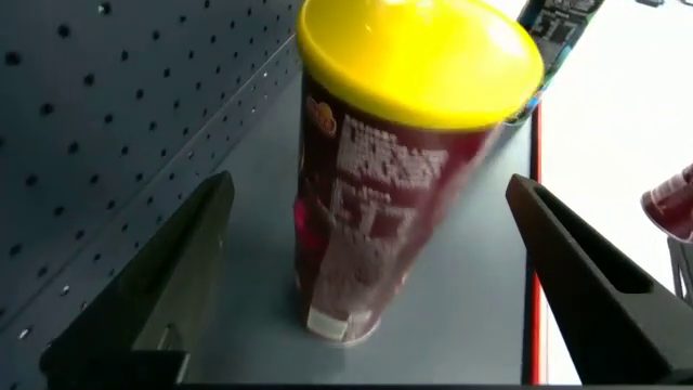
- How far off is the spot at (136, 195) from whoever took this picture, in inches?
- Roughly 9.9 inches
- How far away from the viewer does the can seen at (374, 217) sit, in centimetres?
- Roughly 12.0 centimetres
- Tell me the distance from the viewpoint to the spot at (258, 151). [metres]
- Roughly 0.354 metres
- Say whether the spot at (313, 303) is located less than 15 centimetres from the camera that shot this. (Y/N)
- N
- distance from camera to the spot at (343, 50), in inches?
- Roughly 3.3 inches
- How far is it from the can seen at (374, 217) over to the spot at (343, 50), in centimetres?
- Roughly 5.6 centimetres
